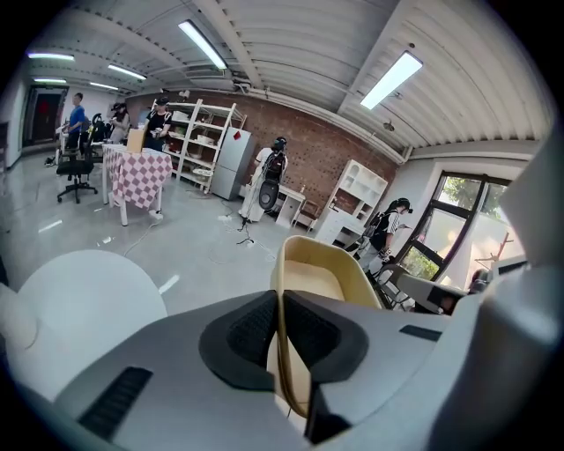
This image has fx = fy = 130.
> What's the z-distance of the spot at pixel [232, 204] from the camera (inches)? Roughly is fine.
104
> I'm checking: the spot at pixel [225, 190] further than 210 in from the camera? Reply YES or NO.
NO
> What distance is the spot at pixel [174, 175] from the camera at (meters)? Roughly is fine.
2.83
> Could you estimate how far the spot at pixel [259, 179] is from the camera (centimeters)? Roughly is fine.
199
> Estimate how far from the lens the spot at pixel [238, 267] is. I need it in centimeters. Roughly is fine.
129
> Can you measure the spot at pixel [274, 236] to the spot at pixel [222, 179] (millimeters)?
1622
